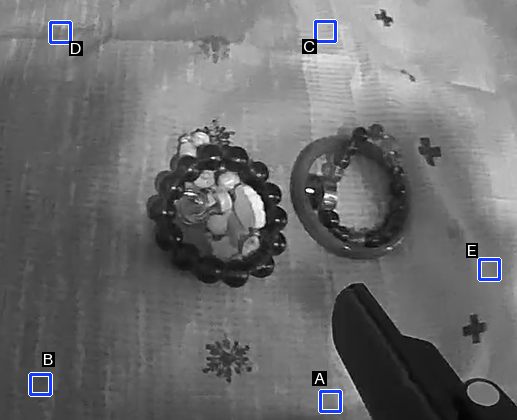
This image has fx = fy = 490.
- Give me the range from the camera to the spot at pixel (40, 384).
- 186 millimeters from the camera.
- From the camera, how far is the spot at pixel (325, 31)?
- Roughly 318 millimeters.
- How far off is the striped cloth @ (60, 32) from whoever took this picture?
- 261 millimeters, roughly.
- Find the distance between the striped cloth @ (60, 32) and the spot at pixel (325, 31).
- Best guess: 175 millimeters.
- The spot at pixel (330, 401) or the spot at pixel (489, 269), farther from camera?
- the spot at pixel (489, 269)
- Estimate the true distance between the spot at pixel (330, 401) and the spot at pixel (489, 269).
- Close to 132 millimeters.
